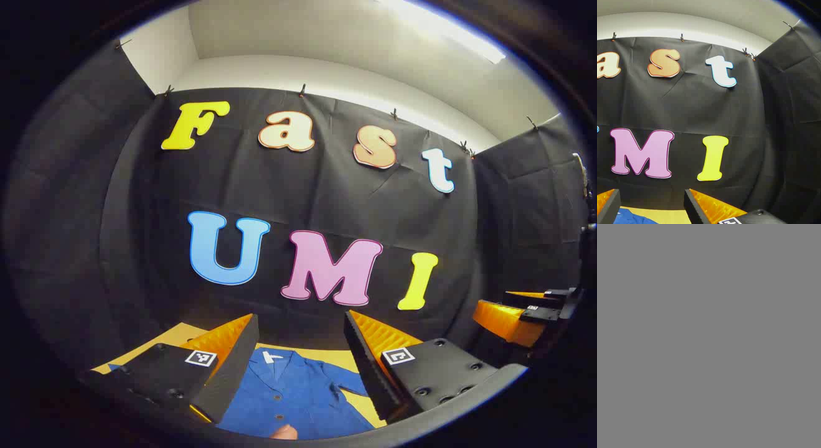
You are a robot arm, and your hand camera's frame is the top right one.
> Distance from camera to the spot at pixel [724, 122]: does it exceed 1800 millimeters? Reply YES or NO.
NO
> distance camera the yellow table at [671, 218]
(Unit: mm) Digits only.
553
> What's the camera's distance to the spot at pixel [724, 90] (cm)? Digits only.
82.0
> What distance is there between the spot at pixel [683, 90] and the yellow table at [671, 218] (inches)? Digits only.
33.6
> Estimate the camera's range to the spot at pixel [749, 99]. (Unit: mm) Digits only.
884
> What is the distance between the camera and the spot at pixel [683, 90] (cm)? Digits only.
73.4
